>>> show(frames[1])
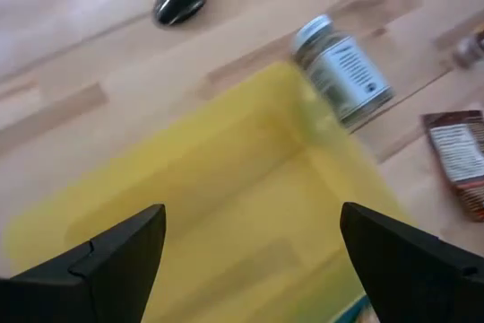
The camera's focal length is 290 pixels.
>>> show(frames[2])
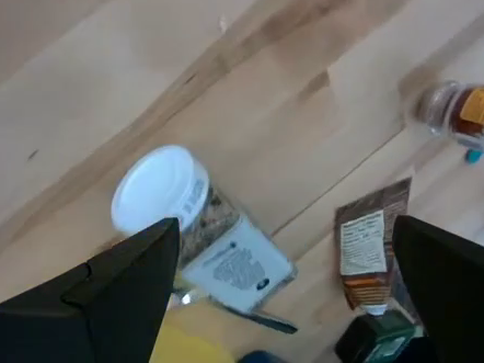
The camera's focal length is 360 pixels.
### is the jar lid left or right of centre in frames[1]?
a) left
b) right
b

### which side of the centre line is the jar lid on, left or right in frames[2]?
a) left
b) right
a

